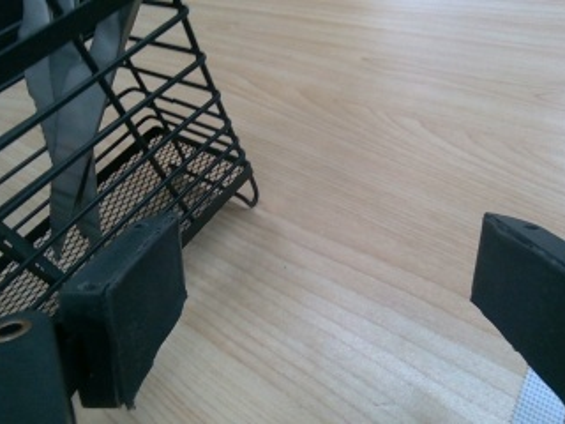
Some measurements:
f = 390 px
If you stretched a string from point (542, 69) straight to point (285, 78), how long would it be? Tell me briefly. 182 mm
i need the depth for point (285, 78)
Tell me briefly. It's roughly 307 mm from the lens.
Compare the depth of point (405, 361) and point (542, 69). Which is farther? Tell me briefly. It would be point (542, 69).
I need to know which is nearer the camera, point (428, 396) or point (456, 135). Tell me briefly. Point (428, 396) is nearer the lens.
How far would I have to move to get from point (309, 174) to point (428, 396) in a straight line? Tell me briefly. Close to 136 mm.
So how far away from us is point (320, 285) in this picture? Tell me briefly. Roughly 188 mm from the viewpoint.
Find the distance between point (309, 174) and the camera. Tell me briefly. Roughly 235 mm.
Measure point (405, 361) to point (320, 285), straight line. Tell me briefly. It's about 51 mm.
